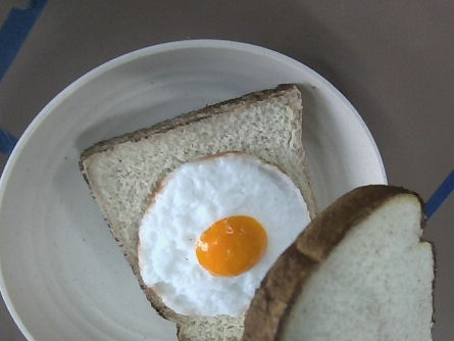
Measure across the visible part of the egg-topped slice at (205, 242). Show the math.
Physical span ≈ 8.7 cm
Opposite edges: (163, 301), (263, 163)
Span in pixels = √((263 - 163)² + (301 - 163)²) = 170 px
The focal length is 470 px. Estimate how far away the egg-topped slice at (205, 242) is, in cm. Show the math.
Distance = focal length × physical span / span in pixels = 470 × 8.7 / 170 = 24.1 cm
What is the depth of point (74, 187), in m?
0.229
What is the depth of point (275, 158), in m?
0.234
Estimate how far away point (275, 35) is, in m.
0.231
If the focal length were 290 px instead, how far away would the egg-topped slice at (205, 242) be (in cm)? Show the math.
Distance = focal length × physical span / span in pixels = 290 × 8.7 / 170 = 14.8 cm
